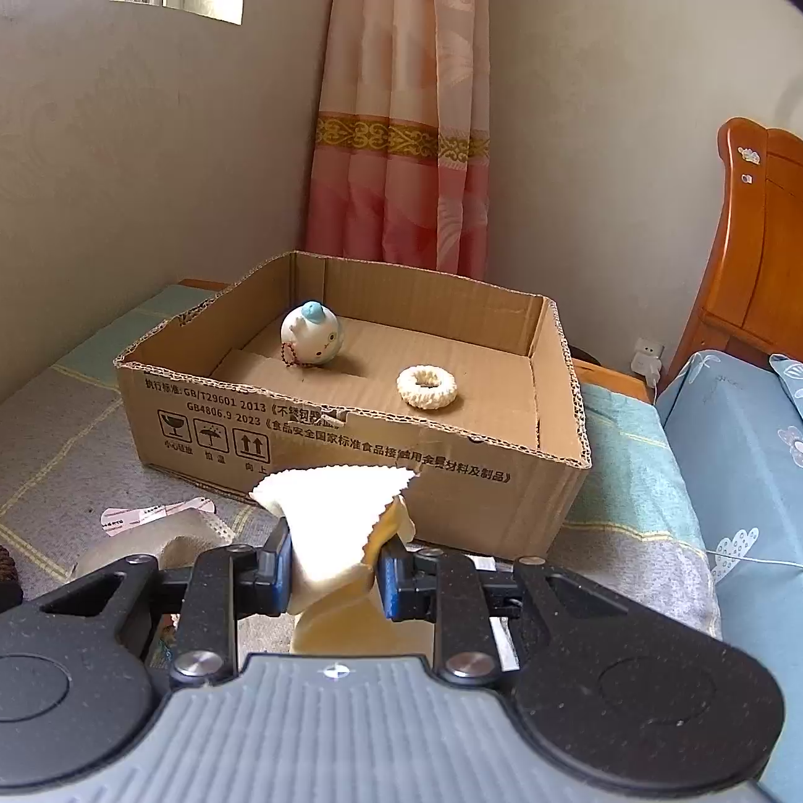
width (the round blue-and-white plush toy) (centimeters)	4.6
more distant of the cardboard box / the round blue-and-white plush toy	round blue-and-white plush toy
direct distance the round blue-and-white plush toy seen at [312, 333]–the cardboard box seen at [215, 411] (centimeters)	12.1
